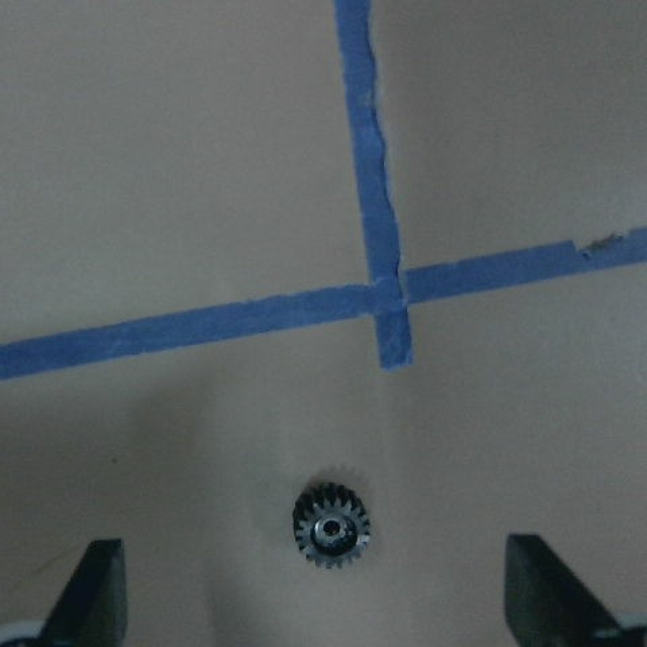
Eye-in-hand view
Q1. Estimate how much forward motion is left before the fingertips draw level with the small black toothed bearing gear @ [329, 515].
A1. 2.1 cm

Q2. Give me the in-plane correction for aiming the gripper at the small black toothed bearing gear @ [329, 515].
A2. Right: 0.7 cm, then up: 0.0 cm

